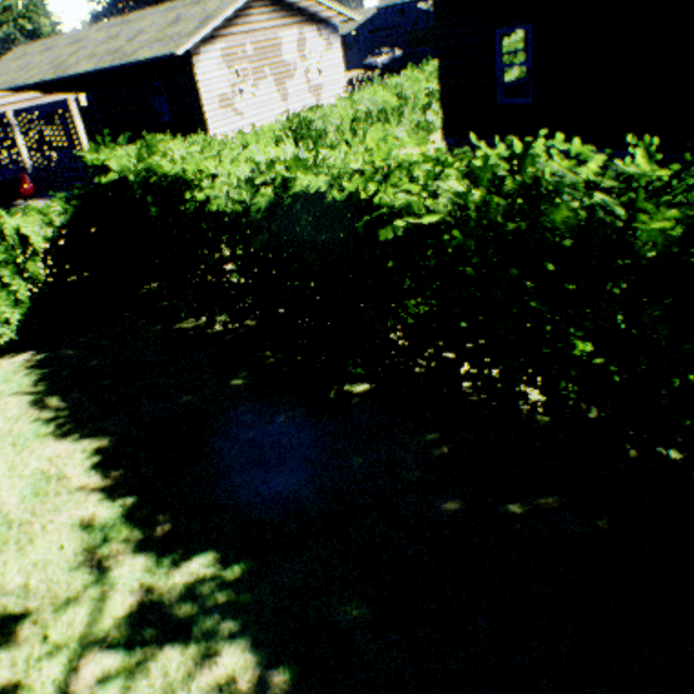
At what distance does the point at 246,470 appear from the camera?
257 inches

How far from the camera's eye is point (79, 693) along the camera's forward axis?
176 inches

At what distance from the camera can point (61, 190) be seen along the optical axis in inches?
934

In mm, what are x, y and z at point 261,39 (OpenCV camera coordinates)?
(-3748, -13283, 24231)

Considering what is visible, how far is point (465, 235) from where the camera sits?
177 inches

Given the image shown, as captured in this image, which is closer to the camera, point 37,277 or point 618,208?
point 618,208

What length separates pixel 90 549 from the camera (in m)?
5.77

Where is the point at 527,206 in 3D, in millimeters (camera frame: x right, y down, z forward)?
(1255, -1004, 4217)

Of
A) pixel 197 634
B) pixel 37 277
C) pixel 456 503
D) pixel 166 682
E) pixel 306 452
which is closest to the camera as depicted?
pixel 166 682

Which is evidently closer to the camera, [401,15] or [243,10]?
[243,10]

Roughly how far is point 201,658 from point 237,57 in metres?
23.9

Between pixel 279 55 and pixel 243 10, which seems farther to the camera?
pixel 279 55

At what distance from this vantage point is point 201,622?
16.1 feet

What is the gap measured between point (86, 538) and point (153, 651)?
1.71m

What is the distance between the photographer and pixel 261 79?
970 inches

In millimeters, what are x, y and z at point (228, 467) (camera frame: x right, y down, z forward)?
(-1377, 1356, 6621)

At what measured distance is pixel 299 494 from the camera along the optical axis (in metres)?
6.10

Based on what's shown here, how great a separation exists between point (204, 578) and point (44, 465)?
314 cm

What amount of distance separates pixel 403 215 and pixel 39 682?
5.01 metres

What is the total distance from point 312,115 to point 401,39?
50956 mm

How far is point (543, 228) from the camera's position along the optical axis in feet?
13.9

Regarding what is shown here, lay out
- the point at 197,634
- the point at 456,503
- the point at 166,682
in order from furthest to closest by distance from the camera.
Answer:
the point at 456,503 → the point at 197,634 → the point at 166,682

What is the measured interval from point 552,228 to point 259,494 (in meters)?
3.91
